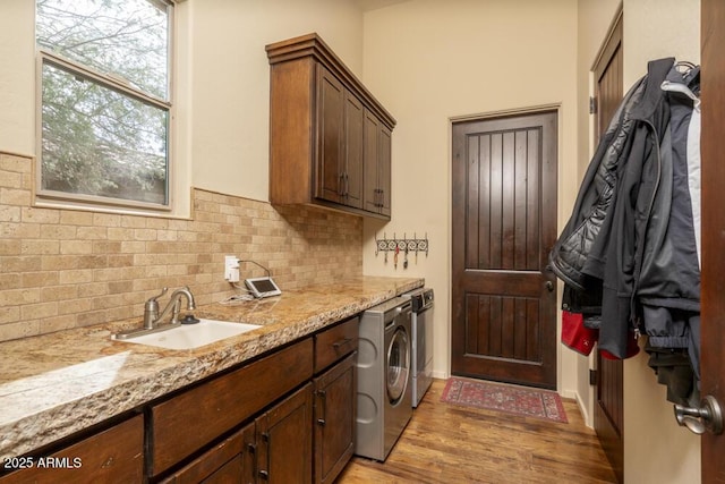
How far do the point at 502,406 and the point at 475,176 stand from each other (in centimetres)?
195

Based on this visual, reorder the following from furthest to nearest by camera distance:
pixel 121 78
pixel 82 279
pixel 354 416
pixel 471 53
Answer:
1. pixel 471 53
2. pixel 354 416
3. pixel 121 78
4. pixel 82 279

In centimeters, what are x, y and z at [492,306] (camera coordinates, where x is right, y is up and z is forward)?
(118, -59, 309)

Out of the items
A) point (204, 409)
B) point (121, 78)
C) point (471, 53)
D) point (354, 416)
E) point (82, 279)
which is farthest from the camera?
point (471, 53)

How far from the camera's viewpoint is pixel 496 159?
3092 mm

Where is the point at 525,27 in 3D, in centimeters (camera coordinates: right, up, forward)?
(143, 189, 299)

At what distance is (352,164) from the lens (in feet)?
8.48

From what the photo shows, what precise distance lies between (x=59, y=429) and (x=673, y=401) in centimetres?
151

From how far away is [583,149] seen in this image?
2.51 metres

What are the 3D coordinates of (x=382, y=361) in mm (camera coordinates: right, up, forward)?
(110, -659, 1880)

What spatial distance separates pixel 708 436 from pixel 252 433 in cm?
113

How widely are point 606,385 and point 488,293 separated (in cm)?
119

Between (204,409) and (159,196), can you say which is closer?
(204,409)

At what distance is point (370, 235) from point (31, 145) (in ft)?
8.74

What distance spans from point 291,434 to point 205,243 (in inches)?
39.5

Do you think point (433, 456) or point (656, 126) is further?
point (433, 456)

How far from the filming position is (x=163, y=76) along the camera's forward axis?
166cm

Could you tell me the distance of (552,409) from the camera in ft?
8.39

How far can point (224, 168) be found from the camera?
186 cm

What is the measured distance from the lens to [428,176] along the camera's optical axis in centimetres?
327

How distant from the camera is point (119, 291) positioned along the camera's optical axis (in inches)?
53.7

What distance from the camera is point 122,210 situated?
4.76 ft
